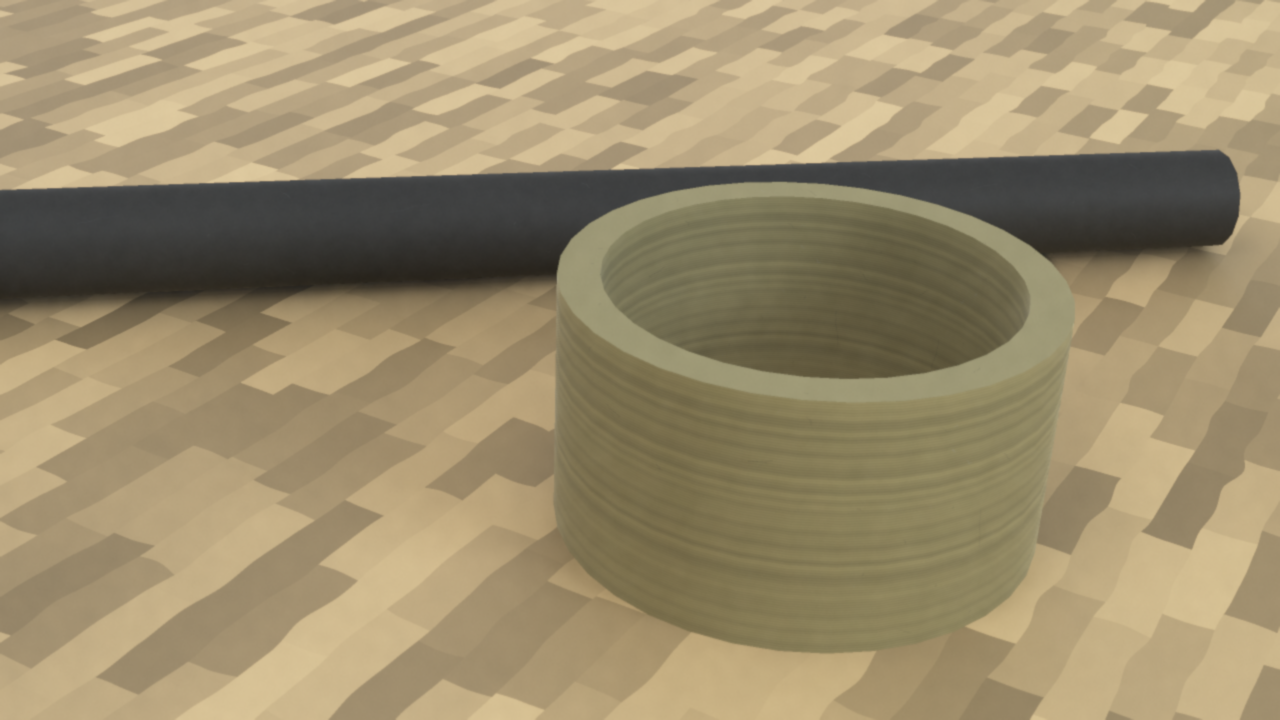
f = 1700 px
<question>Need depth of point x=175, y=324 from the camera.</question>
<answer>382 mm</answer>
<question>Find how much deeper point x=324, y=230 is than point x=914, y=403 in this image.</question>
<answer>122 mm</answer>
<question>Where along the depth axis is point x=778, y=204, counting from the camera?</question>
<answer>336 mm</answer>
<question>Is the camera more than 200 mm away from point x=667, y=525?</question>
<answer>Yes</answer>
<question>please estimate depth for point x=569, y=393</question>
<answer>294 mm</answer>
